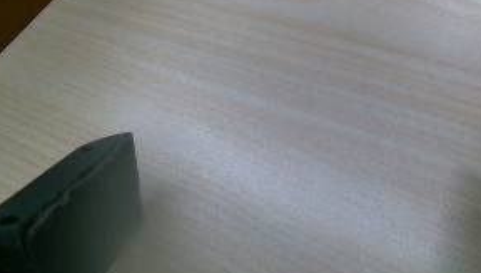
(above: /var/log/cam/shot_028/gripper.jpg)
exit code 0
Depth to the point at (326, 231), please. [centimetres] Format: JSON {"value_cm": 9.4}
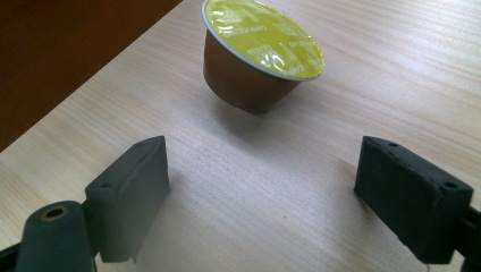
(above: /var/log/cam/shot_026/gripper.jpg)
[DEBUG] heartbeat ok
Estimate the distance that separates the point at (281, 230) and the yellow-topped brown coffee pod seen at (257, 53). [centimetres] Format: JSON {"value_cm": 6.7}
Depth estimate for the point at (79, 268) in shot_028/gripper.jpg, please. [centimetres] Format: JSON {"value_cm": 6.5}
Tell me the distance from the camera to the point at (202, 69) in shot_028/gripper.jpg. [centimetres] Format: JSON {"value_cm": 11.9}
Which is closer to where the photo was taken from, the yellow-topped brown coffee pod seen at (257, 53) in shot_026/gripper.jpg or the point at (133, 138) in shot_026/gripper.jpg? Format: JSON {"value": "yellow-topped brown coffee pod seen at (257, 53) in shot_026/gripper.jpg"}
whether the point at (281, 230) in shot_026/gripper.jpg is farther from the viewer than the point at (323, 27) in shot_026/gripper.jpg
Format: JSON {"value": false}
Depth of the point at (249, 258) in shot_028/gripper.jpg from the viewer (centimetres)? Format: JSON {"value_cm": 9.4}
